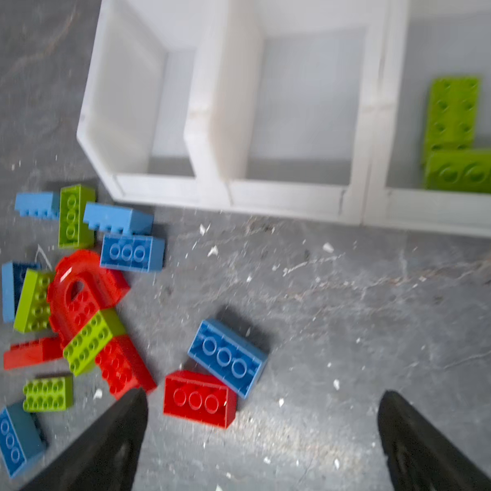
1. Held up as a printed transparency and seen from its reverse side, which side of the lime green brick located at (49,393) would the blue brick located at (221,350) be on, right or left?
Left.
2. If I nudge the blue brick located at (221,350) away from the lime green brick located at (49,393), which way does it travel in the photo, left or right?
Right.
